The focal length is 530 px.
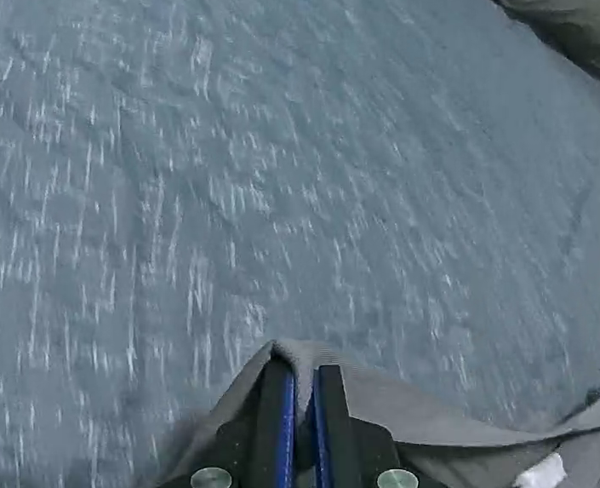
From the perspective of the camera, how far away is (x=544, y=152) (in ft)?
1.843

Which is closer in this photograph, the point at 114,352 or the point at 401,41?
the point at 114,352

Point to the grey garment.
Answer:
(477,427)

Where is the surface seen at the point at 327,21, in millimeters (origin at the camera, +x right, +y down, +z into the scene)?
(22, -183, 408)

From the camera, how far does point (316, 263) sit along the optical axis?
0.804 feet

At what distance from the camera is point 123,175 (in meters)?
0.205

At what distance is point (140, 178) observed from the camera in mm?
210

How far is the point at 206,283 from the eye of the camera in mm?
204

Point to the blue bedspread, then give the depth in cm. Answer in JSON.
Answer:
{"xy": [42, 100], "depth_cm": 19.8}

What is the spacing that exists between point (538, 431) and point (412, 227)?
14.6 cm

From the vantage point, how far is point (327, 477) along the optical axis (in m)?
0.083

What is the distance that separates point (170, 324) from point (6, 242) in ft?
0.217

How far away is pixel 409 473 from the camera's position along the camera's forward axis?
3.18 inches

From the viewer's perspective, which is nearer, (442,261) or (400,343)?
(400,343)

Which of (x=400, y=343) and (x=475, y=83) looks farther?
(x=475, y=83)

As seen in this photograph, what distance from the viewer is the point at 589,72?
103.4 centimetres

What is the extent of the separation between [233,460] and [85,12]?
247 mm

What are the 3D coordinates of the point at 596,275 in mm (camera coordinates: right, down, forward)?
(294, 32, 464)

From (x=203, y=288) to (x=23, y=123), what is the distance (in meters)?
0.100

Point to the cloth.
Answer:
[540,479]
